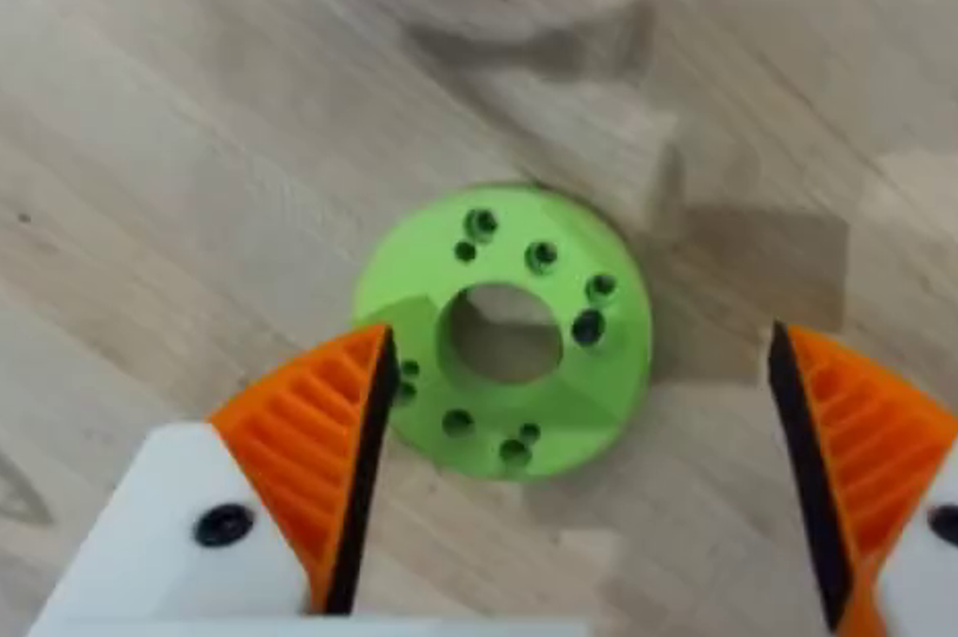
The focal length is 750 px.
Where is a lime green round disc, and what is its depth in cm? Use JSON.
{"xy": [517, 237], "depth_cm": 21.1}
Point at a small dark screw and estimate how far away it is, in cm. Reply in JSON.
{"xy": [225, 525], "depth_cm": 14.6}
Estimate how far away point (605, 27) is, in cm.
21.5
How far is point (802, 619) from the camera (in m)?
0.260
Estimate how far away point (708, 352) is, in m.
0.237
